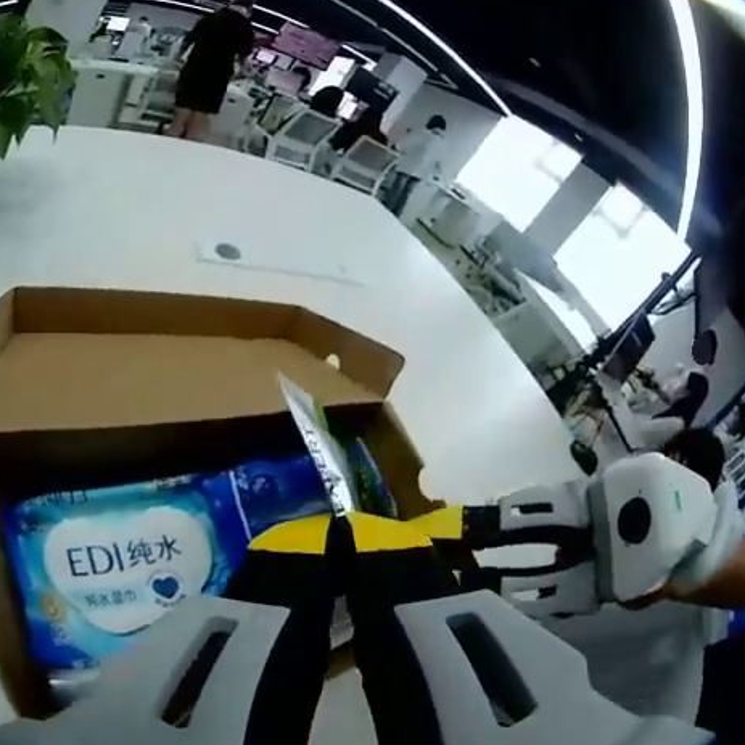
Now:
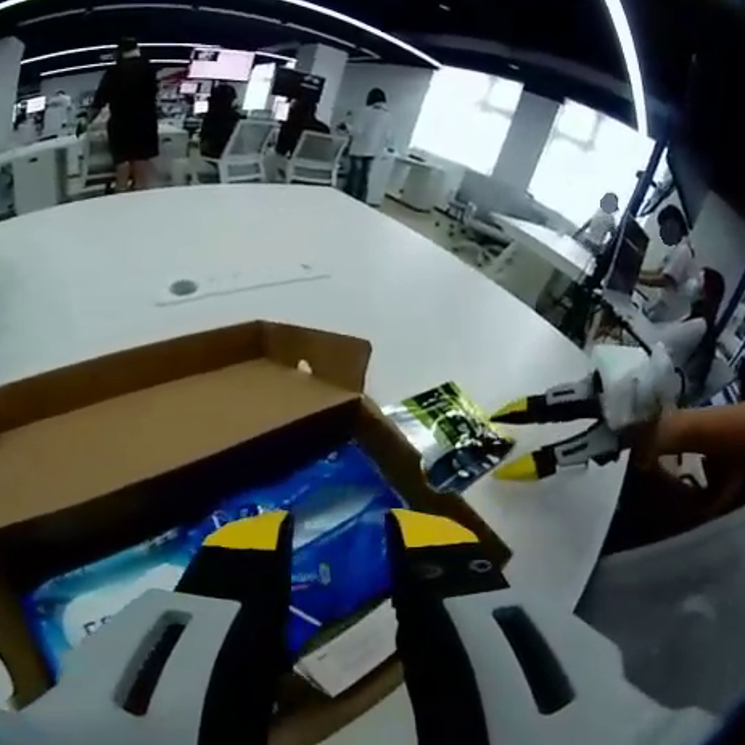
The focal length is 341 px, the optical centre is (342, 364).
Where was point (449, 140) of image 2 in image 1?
[494, 186]
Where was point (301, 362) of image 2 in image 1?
[331, 356]
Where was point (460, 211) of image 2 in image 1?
[484, 257]
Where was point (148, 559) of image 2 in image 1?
[153, 497]
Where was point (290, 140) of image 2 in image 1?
[347, 140]
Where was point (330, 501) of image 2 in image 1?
hidden
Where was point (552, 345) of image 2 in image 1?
[535, 407]
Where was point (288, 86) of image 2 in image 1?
[361, 87]
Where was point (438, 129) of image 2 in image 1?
[487, 172]
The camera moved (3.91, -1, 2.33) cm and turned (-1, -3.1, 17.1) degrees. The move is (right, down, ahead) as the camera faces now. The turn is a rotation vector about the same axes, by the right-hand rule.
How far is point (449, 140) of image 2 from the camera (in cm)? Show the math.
Match in image 1: (494, 186)
Lens distortion: too large to triangulate
Depth ≈ 430.2 cm
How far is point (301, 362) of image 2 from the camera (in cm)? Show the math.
Match in image 1: (331, 356)
Lens distortion: small
Without the rotation = (331, 356) rotated by (1, 3.1, -17.1) degrees = (346, 351)
Disparity in x = 346 − 301 = 45 px
Pixels from centre = 346 − 342 = 4 px
Depth = (focal length × move right − pixels from centre × move ahead) ÷ disparity = (341 × 3.91 − 4 × 2.33) ÷ 45 = (1333.31 − 9.32) ÷ 45 = 1323.99 ÷ 45 = 29.4 cm
